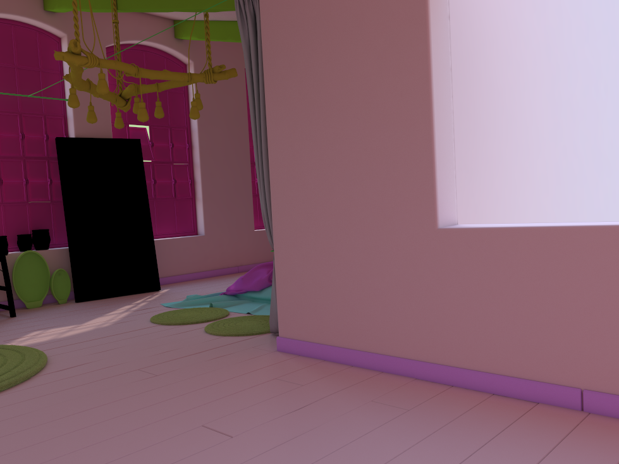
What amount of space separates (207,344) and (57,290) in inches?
146

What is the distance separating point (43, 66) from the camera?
25.0 ft

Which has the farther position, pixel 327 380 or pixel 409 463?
pixel 327 380

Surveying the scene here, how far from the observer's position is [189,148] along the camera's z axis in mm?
9307

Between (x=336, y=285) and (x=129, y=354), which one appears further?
(x=129, y=354)

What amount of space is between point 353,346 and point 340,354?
0.41 ft

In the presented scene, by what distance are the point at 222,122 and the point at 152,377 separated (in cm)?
644

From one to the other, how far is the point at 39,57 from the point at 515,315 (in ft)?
23.5

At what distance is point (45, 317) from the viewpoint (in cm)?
633

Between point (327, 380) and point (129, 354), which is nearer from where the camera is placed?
point (327, 380)

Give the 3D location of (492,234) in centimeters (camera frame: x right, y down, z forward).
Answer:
(100, 1, 305)

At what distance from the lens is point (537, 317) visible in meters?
2.92

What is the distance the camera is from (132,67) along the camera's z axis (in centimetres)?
503

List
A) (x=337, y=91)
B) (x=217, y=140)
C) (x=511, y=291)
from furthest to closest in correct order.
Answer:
(x=217, y=140) > (x=337, y=91) > (x=511, y=291)

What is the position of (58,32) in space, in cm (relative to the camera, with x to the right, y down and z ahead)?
(-339, -270, 764)

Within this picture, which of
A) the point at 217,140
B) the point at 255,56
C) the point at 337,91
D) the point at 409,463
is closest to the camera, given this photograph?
the point at 409,463

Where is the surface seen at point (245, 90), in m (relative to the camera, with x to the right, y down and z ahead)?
(-1.14, -2.50, 9.93)

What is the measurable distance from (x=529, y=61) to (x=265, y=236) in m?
6.49

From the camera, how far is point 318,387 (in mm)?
3378

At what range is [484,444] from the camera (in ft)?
8.13

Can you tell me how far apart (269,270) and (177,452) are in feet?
13.4

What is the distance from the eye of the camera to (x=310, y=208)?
3964 millimetres

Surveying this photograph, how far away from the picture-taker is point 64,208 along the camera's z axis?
24.4 ft
